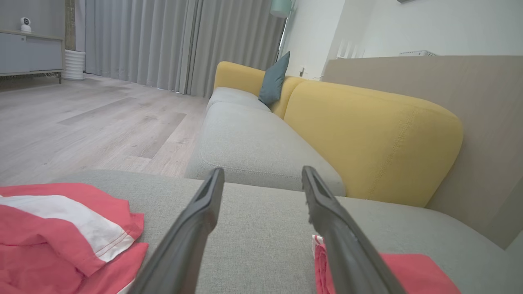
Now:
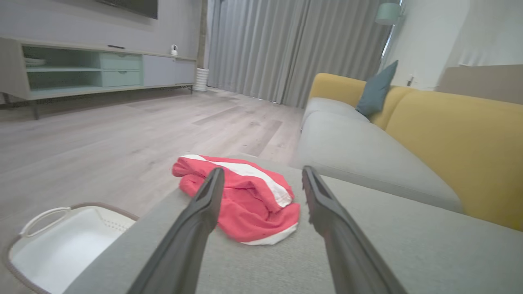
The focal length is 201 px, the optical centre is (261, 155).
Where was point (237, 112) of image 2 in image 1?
[128, 105]
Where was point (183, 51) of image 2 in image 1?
[42, 27]
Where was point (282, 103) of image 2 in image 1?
[186, 93]
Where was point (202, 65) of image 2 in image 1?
[73, 46]
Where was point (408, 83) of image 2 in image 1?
[300, 74]
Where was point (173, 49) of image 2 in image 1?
[24, 23]
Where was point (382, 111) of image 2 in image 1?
[280, 100]
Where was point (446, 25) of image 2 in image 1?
[327, 21]
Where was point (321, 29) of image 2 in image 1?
[220, 15]
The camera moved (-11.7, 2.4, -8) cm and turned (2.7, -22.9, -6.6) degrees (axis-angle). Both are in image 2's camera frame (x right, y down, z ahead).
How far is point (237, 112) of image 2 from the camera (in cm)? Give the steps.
In image 1: (128, 105)
Lens distortion: small
Without the rotation = (128, 105) rotated by (-2.7, 22.9, 6.6) degrees = (229, 113)
Parallax in x = 229 - 237 = -8 px, too small to triangulate
Estimated depth ≈ 250.4 cm
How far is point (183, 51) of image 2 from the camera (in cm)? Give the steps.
In image 1: (42, 27)
Lens distortion: too large to triangulate
Estimated depth ≈ 304.4 cm
